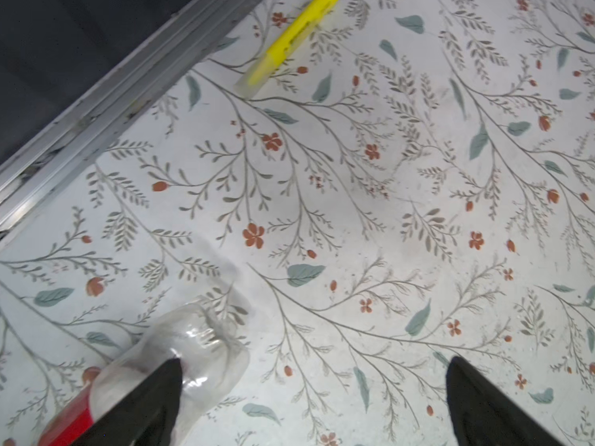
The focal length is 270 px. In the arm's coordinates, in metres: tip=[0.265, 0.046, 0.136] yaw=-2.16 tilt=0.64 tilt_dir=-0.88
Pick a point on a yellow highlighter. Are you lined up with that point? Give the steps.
Yellow highlighter: at (294, 35)
Where the gripper would land if lowered straight down: (280, 310)
Error right in the picture ~ 0.008 m
Error up in the picture ~ 0.213 m
Picture right, in the arm's axes = (cos(yaw), sin(yaw)) = (cos(-2.16), sin(-2.16)) = (-0.556, -0.831)
Picture up, in the arm's axes = (-sin(yaw), cos(yaw)) = (0.831, -0.556)
Move = error right * picture right + error up * picture up = 0.008 * (-0.556, -0.831) + 0.213 * (0.831, -0.556) = (0.173, -0.125) m
Target = tip + move = (0.265, 0.046) + (0.173, -0.125) = (0.438, -0.079) m
Distance to move = sqrt(0.173**2 + (-0.125)**2) = 0.213 m
Lined up (within 0.02 m)? 0.213 >= 0.02, so no
